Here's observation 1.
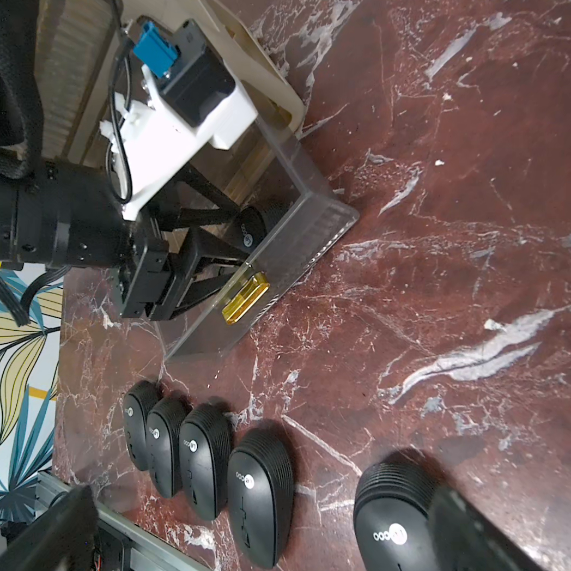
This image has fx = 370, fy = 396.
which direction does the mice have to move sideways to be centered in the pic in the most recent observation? Right
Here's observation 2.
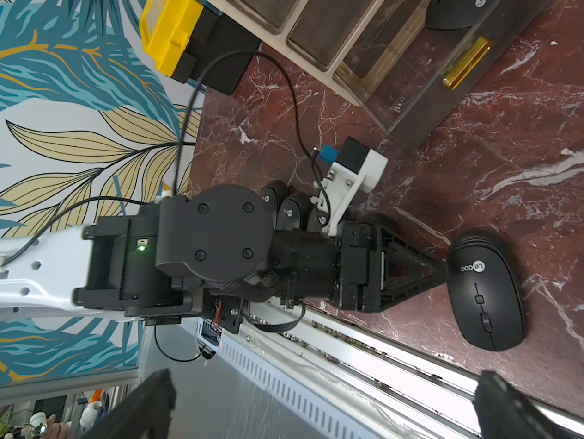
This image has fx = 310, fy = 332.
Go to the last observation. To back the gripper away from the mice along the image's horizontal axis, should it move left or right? Left
